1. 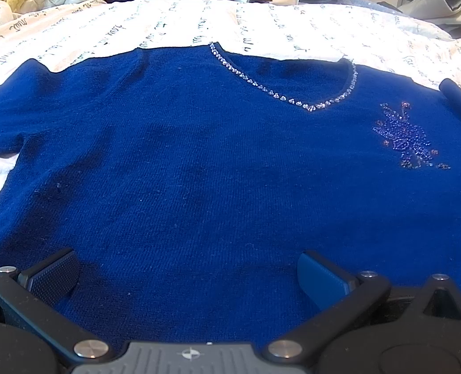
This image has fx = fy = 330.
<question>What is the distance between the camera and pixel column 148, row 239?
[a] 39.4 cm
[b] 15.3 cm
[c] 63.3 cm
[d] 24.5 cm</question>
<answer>b</answer>
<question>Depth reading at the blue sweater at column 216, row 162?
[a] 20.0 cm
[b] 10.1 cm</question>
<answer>a</answer>
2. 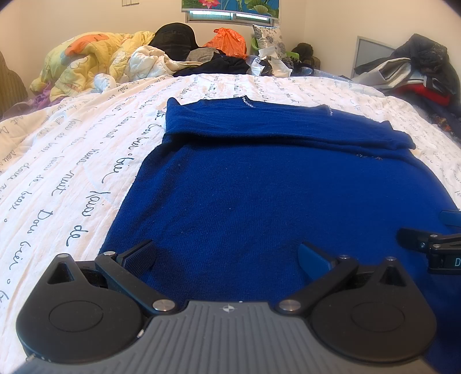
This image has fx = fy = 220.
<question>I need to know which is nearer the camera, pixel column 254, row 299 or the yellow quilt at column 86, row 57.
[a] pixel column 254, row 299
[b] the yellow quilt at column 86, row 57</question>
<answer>a</answer>
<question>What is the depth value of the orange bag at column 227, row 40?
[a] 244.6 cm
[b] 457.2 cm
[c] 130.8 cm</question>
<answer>c</answer>
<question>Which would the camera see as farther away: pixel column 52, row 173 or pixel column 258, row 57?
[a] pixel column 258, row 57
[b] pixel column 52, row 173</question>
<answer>a</answer>
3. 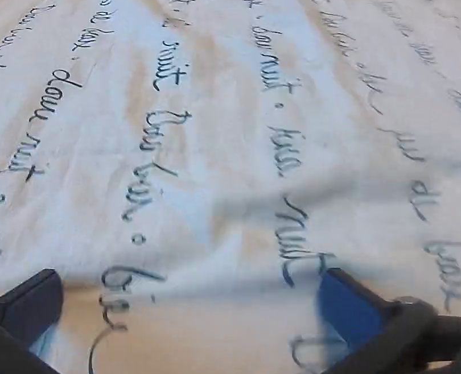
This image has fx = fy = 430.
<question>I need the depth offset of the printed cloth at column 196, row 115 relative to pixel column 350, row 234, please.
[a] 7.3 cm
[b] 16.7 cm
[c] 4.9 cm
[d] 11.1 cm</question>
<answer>c</answer>
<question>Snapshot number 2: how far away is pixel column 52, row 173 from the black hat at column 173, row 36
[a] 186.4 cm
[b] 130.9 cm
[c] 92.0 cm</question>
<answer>c</answer>
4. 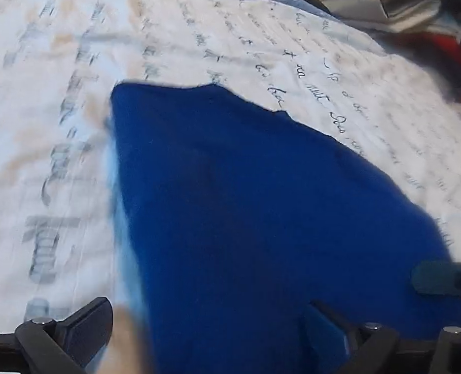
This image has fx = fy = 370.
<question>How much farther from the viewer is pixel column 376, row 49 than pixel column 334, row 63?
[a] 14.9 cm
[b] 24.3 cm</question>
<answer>b</answer>
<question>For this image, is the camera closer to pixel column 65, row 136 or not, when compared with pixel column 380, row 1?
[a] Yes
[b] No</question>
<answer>a</answer>
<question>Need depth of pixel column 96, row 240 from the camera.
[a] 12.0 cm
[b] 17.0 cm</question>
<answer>b</answer>
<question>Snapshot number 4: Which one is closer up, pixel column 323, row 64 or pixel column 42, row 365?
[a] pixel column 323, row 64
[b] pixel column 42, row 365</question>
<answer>b</answer>
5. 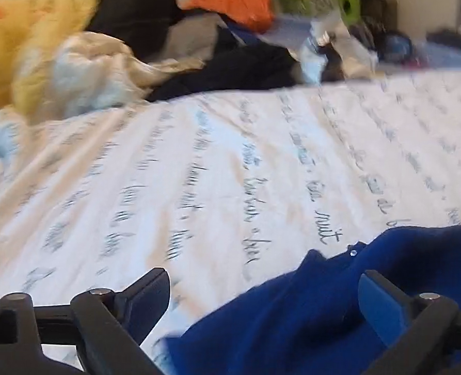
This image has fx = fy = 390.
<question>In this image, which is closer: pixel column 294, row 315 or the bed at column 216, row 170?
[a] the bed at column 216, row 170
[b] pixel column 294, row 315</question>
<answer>b</answer>
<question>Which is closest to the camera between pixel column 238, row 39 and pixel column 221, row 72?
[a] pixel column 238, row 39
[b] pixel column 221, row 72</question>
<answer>b</answer>
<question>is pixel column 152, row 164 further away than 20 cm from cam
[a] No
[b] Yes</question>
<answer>b</answer>
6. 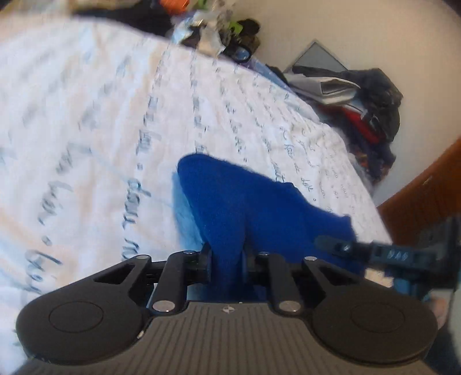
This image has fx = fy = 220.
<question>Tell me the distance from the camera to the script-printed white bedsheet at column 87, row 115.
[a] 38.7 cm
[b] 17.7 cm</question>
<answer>b</answer>
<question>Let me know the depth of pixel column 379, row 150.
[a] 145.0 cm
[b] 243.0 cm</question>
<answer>a</answer>
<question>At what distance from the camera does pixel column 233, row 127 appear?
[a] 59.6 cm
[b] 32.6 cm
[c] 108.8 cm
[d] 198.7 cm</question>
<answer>b</answer>
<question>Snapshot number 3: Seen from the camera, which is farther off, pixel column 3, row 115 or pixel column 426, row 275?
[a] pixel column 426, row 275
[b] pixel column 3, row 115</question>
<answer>b</answer>
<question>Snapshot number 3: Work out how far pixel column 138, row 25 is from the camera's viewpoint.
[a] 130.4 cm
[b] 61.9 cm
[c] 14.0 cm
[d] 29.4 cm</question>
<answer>d</answer>
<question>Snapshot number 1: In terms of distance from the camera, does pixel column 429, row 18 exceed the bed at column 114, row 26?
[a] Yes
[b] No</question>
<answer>a</answer>
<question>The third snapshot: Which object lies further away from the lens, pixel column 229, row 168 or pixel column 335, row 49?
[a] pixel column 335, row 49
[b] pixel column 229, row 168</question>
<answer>a</answer>
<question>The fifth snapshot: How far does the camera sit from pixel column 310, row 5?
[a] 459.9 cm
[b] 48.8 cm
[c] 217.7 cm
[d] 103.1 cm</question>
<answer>c</answer>
